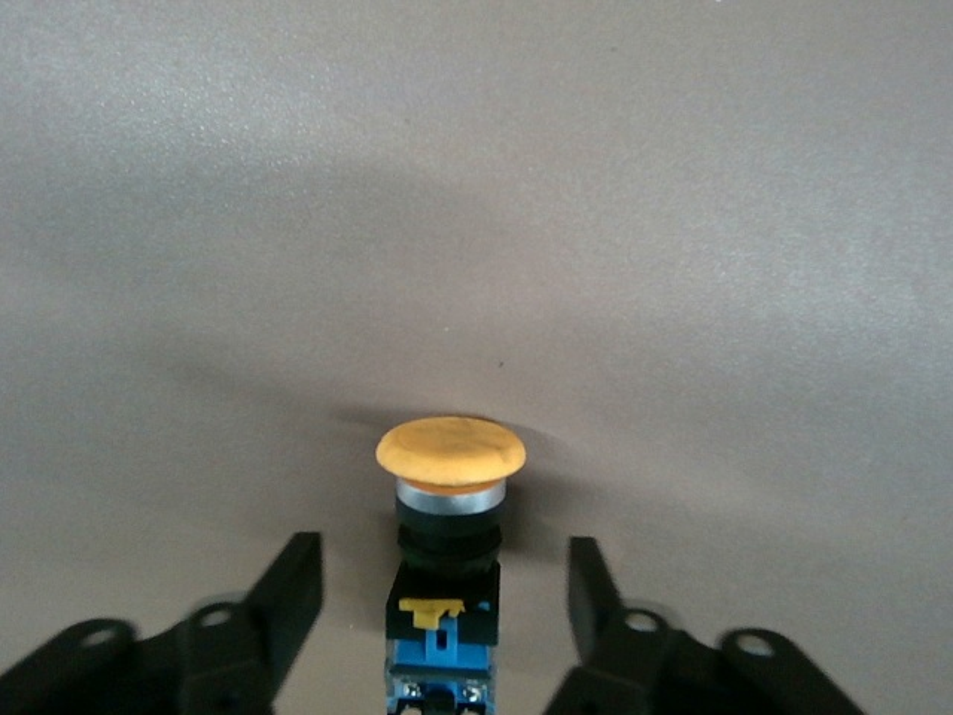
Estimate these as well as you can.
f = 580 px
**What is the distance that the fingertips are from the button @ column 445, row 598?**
0.9 inches

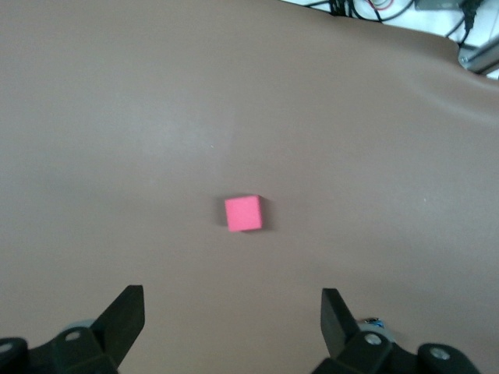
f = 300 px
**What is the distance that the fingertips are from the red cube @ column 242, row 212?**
15.5 inches

